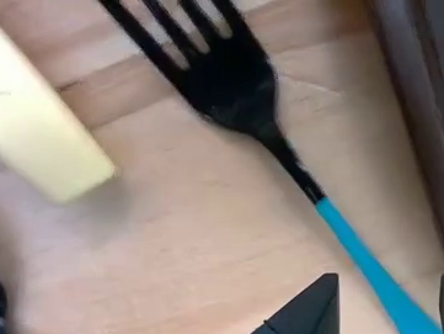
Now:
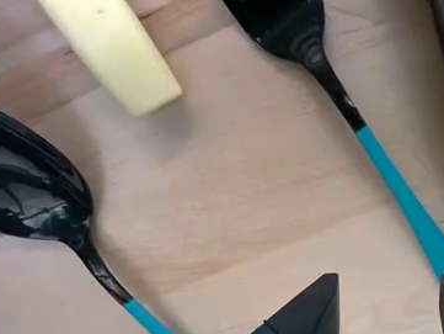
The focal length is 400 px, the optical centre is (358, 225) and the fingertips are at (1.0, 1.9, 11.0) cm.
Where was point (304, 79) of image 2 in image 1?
[256, 151]
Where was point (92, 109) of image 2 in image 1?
[3, 193]
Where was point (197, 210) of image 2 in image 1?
[138, 293]
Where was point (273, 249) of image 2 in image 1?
[227, 326]
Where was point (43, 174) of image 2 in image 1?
out of view
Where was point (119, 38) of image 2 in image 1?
[33, 120]
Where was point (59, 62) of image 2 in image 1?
out of view
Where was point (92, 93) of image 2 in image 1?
[1, 176]
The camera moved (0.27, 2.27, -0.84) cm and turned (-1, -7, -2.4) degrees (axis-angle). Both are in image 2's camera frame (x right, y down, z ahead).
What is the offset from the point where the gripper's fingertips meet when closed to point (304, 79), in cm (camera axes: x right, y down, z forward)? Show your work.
Match in image 1: (256, 151)
Lens distortion: small
Corrected for the turn = (256, 151) rotated by (1, 7, 2.4) degrees = (310, 142)
Parallax in y = 142 - 79 = 63 px
Pixels from centre = 142 - 225 = -83 px
Depth = (focal length * move down - pixels from centre * move ahead) / parallax = (400 * 2.27 - (-83) * (-0.84)) / 63 = (908 - 69.72) / 63 = 838.28 / 63 = 13.3 cm
Right of the camera = (x - centre x) * depth / focal length = (304 - 358) * 13.3 / 400 = -1.8 cm
Down from the camera = (y - centre y) * depth / focal length = (79 - 225) * 13.3 / 400 = -4.9 cm
From the fingertips = (right, down, depth) - fingertips = (-1.8, -4.9, 13.3) - (1.0, 1.9, 11.0) = (-2.8, -6.8, 2.3) cm
Is that point where the fingertips would close? no
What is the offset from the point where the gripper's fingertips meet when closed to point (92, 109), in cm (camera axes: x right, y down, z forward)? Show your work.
Match in image 1: (3, 193)
Lens distortion: small
Corrected for the turn = (3, 193) rotated by (1, 7, 2.4) degrees = (83, 177)
Parallax in y = 177 - 109 = 68 px
Pixels from centre = 177 - 225 = -48 px
Depth = (focal length * move down - pixels from centre * move ahead) / parallax = (400 * 2.27 - (-48) * (-0.84)) / 68 = (908 - 40.32) / 68 = 867.68 / 68 = 12.8 cm
Right of the camera = (x - centre x) * depth / focal length = (92 - 358) * 12.8 / 400 = -8.5 cm
Down from the camera = (y - centre y) * depth / focal length = (109 - 225) * 12.8 / 400 = -3.7 cm
From the fingertips = (right, down, depth) - fingertips = (-8.5, -3.7, 12.8) - (1.0, 1.9, 11.0) = (-9.5, -5.6, 1.8) cm
Is that point where the fingertips would close? no
